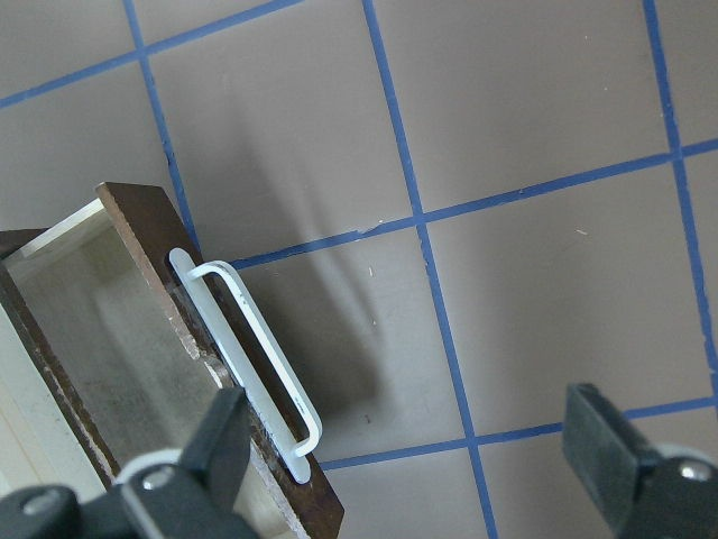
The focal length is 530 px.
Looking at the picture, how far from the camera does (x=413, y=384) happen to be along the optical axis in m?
0.543

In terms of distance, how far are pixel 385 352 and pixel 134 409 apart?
24.0 cm

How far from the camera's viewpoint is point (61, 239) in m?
0.404

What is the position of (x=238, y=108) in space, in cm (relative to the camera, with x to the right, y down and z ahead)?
(-13.1, -16.0, 52.9)

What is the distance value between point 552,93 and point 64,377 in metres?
0.467

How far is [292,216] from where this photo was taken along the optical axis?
0.536 m

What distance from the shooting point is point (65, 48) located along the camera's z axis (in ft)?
1.795

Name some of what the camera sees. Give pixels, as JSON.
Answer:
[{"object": "handle", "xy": [252, 349]}]

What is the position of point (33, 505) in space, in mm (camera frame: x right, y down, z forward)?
(-58, 41, 90)

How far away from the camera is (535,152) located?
1.611ft

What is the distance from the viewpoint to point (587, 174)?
487 millimetres

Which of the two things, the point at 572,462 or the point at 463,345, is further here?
the point at 463,345

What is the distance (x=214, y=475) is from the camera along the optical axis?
112 mm

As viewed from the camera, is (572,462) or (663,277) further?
(663,277)

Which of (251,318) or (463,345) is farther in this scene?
(463,345)

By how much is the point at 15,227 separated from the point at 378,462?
48.0cm

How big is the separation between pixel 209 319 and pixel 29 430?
132 mm

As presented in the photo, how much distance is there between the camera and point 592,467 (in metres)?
0.127
